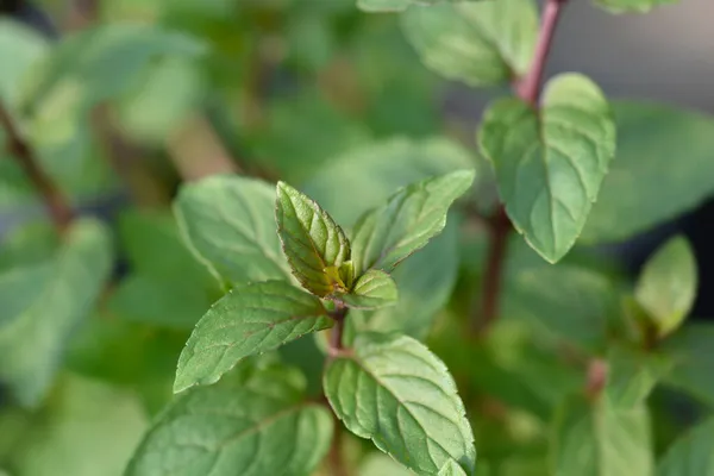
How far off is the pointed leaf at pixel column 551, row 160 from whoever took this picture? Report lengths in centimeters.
roughly 26cm
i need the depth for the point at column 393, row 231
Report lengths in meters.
roughly 0.24m
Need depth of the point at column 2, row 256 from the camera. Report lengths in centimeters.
roughly 33cm
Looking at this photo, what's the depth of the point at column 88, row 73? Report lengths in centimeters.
roughly 32cm
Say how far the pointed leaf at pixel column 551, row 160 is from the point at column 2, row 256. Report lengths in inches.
roughly 6in
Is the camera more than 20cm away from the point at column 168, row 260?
yes
